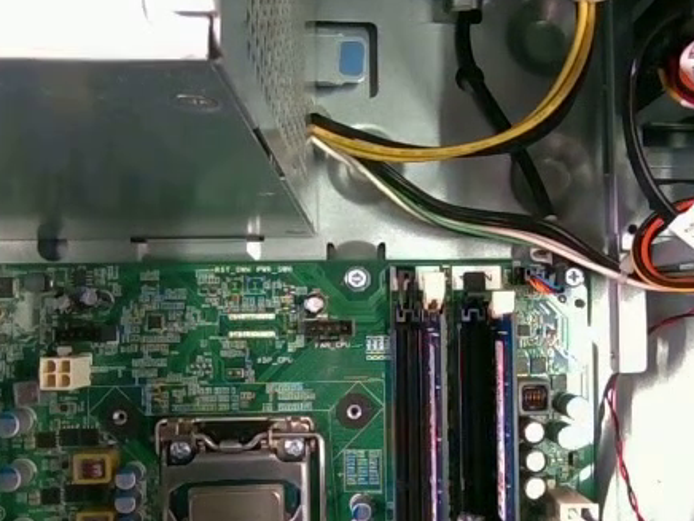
For the green motherboard at (140, 351) versus the grey power supply box at (77, 141), closer to the camera is the grey power supply box.
The distance between the lens and the white end clips at (433, 285) is 19.7 cm.
Ranking pixel (347, 187) and pixel (234, 75) by depth, the farther comes out as pixel (347, 187).
The green motherboard at (140, 351) and the white end clips at (433, 285) sit about 9.6 cm from each other.
In this image, the depth of pixel (357, 360) is roughly 20.5 cm.
Looking through the camera, pixel (524, 445) is about 19.3 cm away.
The distance from the camera to pixel (274, 289) comes out to 20.8 cm.
